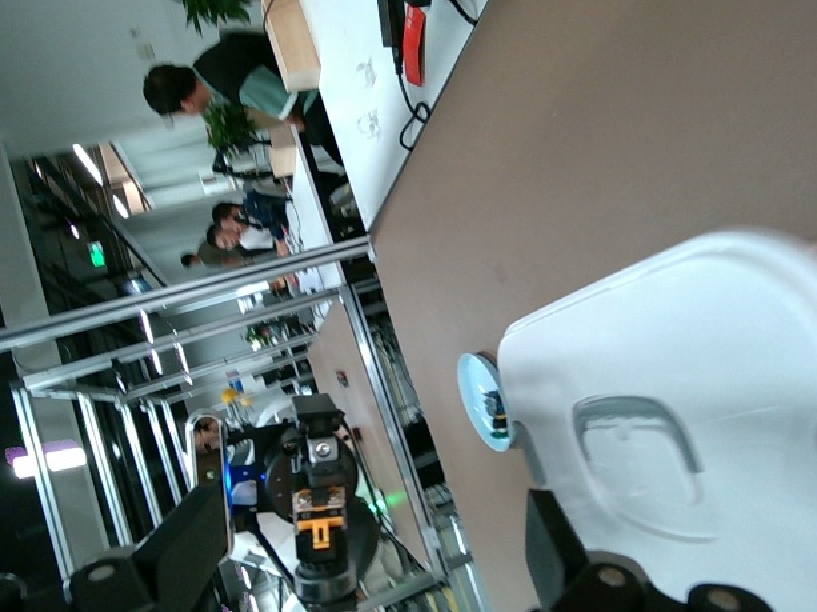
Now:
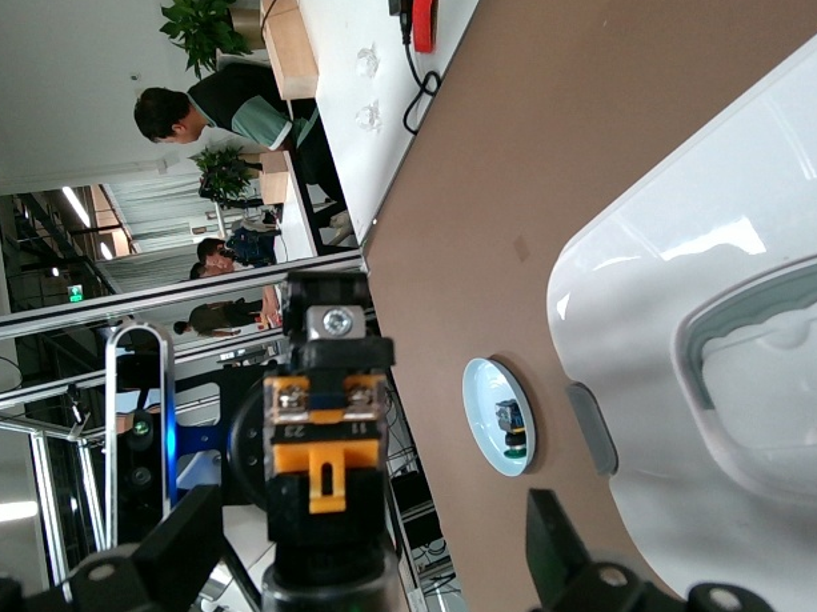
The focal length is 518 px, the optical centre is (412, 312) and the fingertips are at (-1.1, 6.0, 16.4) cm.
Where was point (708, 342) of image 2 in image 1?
[587, 421]
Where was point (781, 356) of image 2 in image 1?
[620, 443]
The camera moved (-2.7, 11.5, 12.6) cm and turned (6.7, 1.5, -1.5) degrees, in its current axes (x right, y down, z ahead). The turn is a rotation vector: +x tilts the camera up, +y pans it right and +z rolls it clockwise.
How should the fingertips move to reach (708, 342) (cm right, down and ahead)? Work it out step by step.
Match in image 1: (587, 421)
Lens distortion: small
With the camera's turn undone = (587, 421) rotated by (-6.7, -1.5, 1.5) degrees = (574, 489)
Shift in y = 489 − 342 = 147 px
Pixels from centre = 489 − 312 = 177 px
Depth = (focal length × move down − pixels from centre × move ahead) / shift = (518 × 11.5 − 177 × 12.6) / 147 = (5957 − 2230.2) / 147 = 3726.8 / 147 = 25.4 cm
Right of the camera ≈ 14.7 cm
Down from the camera ≈ 1.4 cm
Offset = (right, down, depth) − fingertips = (14.7, 1.4, 25.4) − (-1.1, 6.0, 16.4) = (15.8, -4.6, 9.0) cm
Would closing now pinch that exact spot? no
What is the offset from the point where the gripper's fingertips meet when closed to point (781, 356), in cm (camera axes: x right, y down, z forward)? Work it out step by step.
Match in image 1: (620, 443)
Lens distortion: small
With the camera's turn undone = (620, 443) rotated by (-6.7, -1.5, 1.5) degrees = (608, 513)
Shift in x = 608 − 781 = -173 px
Pixels from centre = 608 − 412 = 196 px
Depth = (focal length × move right − pixels from centre × move ahead) / shift = (518 × (-2.7) − 196 × 12.6) / (-173) = (-1398.6 − 2469.6) / (-173) = -3868.2 / (-173) = 22.4 cm
Right of the camera ≈ 16.2 cm
Down from the camera ≈ 1.9 cm
Offset = (right, down, depth) − fingertips = (16.2, 1.9, 22.4) − (-1.1, 6.0, 16.4) = (17.3, -4.1, 6.0) cm
Would closing now pinch that exact spot? no
